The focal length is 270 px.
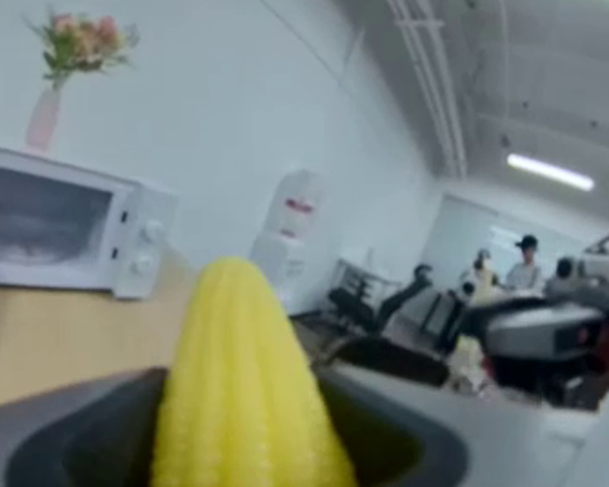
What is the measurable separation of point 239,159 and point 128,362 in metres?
1.351

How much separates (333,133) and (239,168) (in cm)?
99.8

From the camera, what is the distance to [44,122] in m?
0.373

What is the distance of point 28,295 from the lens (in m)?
0.330

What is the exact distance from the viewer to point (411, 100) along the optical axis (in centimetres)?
330.2

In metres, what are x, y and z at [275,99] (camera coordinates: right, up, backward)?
(-0.152, 0.892, -1.570)

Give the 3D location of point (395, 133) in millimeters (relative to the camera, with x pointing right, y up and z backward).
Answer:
(1107, 1280, -3157)

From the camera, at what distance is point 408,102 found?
10.569 ft

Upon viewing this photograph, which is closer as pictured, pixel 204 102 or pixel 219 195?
pixel 204 102

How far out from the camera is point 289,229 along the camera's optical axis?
6.087 ft

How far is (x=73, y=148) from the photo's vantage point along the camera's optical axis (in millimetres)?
792

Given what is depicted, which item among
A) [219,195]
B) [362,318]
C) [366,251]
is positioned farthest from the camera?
[366,251]

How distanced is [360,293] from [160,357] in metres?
2.518

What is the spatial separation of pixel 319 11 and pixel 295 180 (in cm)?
123.3

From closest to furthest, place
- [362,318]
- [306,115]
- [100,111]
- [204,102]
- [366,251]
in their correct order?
[100,111], [204,102], [306,115], [362,318], [366,251]

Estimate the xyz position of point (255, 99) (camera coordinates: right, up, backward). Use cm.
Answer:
(-25.6, 83.7, -145.1)

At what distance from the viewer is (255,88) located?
4.671 feet

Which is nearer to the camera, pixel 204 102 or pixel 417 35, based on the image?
pixel 204 102

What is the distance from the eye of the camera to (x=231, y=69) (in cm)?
125.9

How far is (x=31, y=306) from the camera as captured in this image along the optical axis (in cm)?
31.4

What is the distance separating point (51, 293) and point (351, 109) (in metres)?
2.452

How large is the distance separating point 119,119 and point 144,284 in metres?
0.844

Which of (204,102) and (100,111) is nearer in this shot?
(100,111)
